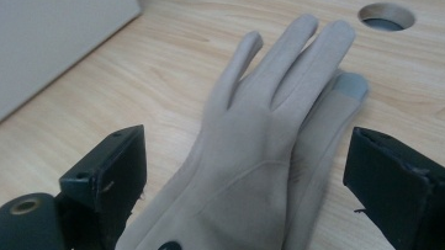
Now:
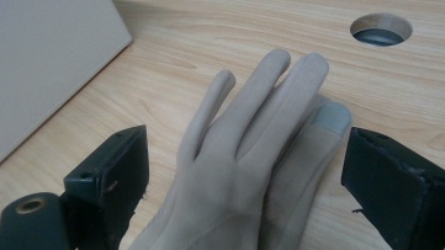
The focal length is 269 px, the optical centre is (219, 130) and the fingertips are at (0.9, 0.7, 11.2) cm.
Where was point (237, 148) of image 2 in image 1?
[272, 99]
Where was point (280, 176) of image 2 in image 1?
[305, 134]
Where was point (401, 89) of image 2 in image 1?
[408, 68]
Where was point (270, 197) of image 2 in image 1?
[295, 153]
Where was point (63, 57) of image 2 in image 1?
[72, 18]
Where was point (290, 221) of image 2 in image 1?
[314, 176]
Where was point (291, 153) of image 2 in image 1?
[314, 114]
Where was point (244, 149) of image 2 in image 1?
[279, 100]
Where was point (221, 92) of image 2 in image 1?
[251, 51]
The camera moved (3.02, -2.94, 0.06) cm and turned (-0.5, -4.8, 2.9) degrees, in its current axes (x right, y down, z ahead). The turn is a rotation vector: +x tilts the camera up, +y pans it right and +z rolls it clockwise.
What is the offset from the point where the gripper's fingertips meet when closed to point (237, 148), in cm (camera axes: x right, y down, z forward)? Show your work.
In image 1: (272, 99)
Lens distortion: small
With the camera's turn undone = (272, 99) rotated by (0.5, 4.8, -2.9) degrees = (294, 93)
Disparity in x = 294 - 237 = 57 px
Pixels from centre = 294 - 219 = 75 px
Depth = (focal length * move right - pixels from centre * move ahead) / disparity = (269 * 3.02 - 75 * 0.06) / 57 = (812.38 - 4.5) / 57 = 807.88 / 57 = 14.2 cm
Right of the camera = (x - centre x) * depth / focal length = (237 - 219) * 14.2 / 269 = 1.0 cm
Down from the camera = (y - centre y) * depth / focal length = (148 - 130) * 14.2 / 269 = 1.0 cm
Offset = (right, down, depth) - fingertips = (1.0, 1.0, 14.2) - (0.9, 0.7, 11.2) = (0.1, 0.3, 3.0) cm
Between the fingers? no
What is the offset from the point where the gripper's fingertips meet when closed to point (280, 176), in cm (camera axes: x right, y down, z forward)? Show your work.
In image 1: (305, 134)
Lens distortion: small
With the camera's turn undone = (305, 134) rotated by (0.5, 4.8, -2.9) degrees = (331, 127)
Disparity in x = 331 - 280 = 51 px
Pixels from centre = 331 - 219 = 112 px
Depth = (focal length * move right - pixels from centre * move ahead) / disparity = (269 * 3.02 - 112 * 0.06) / 51 = (812.38 - 6.72) / 51 = 805.66 / 51 = 15.8 cm
Right of the camera = (x - centre x) * depth / focal length = (280 - 219) * 15.8 / 269 = 3.6 cm
Down from the camera = (y - centre y) * depth / focal length = (176 - 130) * 15.8 / 269 = 2.7 cm
Offset = (right, down, depth) - fingertips = (3.6, 2.7, 15.8) - (0.9, 0.7, 11.2) = (2.7, 2.0, 4.6) cm
Between the fingers? no
